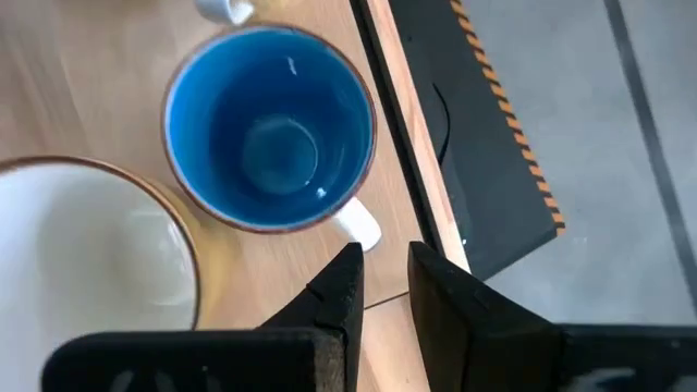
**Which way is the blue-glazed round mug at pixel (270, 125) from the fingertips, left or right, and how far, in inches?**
left by 2.6 inches

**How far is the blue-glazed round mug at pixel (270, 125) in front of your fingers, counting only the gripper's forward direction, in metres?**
0.138 metres

